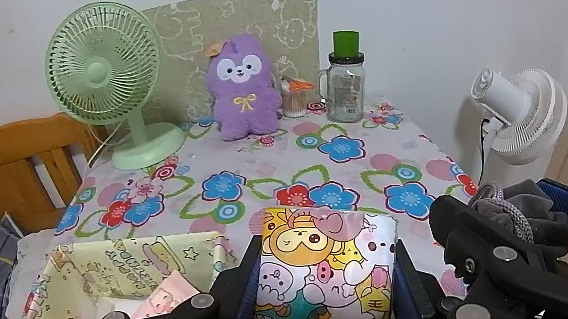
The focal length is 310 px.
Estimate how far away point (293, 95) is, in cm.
64.9
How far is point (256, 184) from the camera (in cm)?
47.8
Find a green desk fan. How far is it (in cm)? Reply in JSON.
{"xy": [107, 81], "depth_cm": 38.9}
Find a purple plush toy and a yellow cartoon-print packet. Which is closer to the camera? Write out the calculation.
Purple plush toy: at (244, 91), depth ≈ 57.6 cm
Yellow cartoon-print packet: at (323, 294), depth ≈ 9.5 cm
Compare the depths: 9.5 < 57.6
Answer: yellow cartoon-print packet
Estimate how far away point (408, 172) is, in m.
0.493
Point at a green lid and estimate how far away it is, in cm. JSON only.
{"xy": [346, 44], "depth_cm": 57.0}
